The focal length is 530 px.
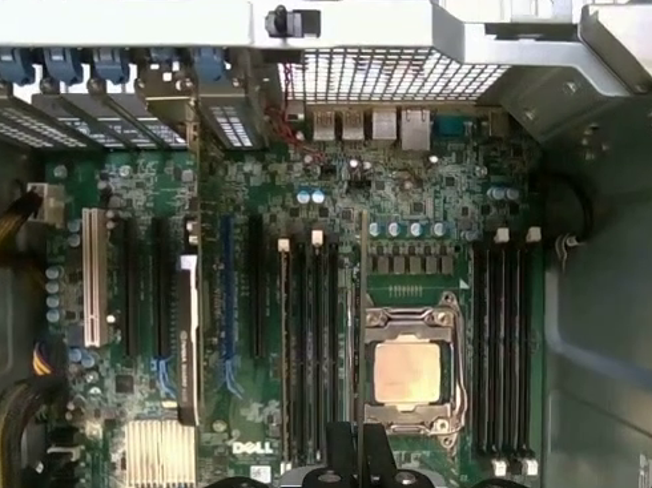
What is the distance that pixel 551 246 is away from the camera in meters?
0.335

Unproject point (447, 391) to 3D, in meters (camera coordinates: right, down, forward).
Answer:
(0.079, 0.096, 0.334)

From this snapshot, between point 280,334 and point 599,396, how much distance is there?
18.7 cm

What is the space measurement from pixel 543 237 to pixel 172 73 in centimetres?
24.6

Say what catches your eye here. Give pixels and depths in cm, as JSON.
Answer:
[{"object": "CPU socket", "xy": [409, 372], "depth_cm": 33.0}]

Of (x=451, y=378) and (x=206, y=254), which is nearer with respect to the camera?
(x=206, y=254)

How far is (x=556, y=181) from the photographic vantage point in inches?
12.79

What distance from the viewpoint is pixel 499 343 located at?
0.339m

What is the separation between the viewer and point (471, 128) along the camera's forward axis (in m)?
0.342

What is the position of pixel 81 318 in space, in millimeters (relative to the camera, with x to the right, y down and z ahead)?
(-157, 48, 331)

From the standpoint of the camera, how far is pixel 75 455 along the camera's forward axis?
32.3cm

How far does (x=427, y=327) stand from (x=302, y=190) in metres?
0.118

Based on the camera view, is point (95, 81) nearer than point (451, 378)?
Yes

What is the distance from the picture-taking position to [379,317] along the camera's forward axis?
1.093ft

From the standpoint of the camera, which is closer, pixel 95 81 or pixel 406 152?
pixel 95 81

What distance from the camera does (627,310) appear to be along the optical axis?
0.251 m

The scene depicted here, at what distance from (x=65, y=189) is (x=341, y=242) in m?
0.180

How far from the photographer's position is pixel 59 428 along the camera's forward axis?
32.5 cm
